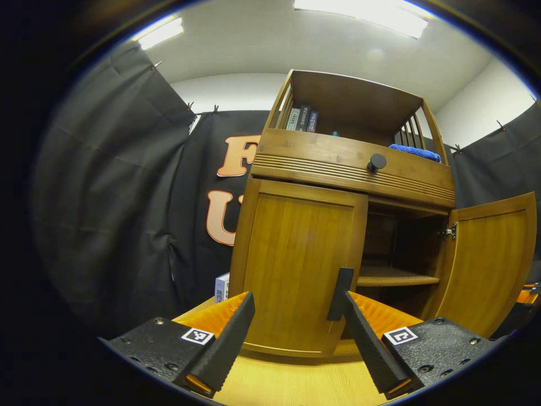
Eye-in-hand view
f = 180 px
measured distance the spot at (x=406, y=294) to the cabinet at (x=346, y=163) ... 0.542 m
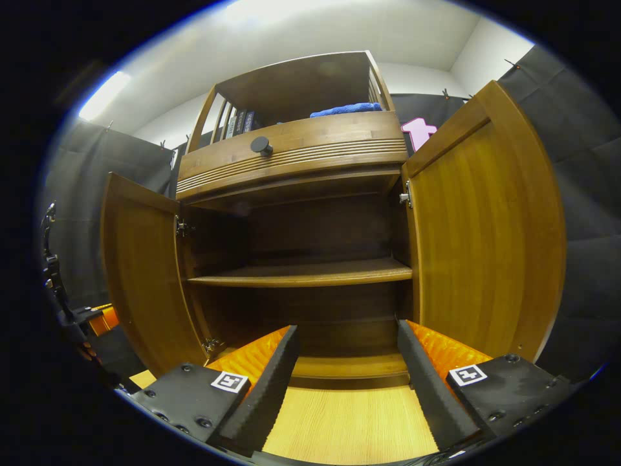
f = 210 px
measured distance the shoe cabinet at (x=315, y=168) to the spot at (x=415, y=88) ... 0.447 m
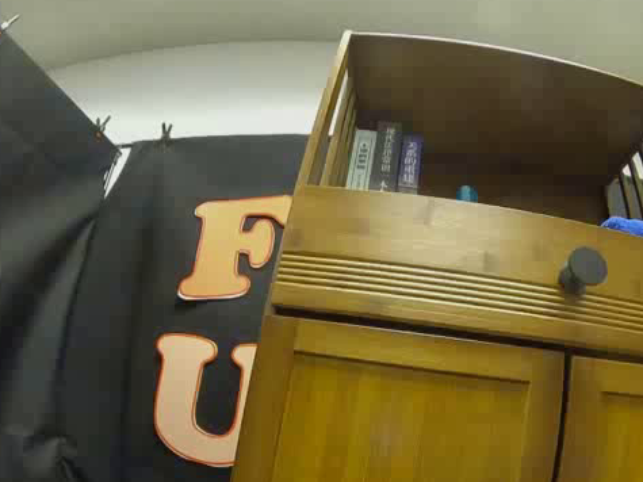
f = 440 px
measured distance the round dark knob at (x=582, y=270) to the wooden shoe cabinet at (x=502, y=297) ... 0.079 m
